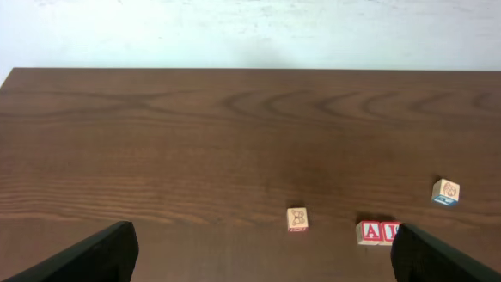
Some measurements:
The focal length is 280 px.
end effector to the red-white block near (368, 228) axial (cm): 25.5
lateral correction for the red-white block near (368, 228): right
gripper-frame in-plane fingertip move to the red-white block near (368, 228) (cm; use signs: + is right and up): 16.3, -24.3
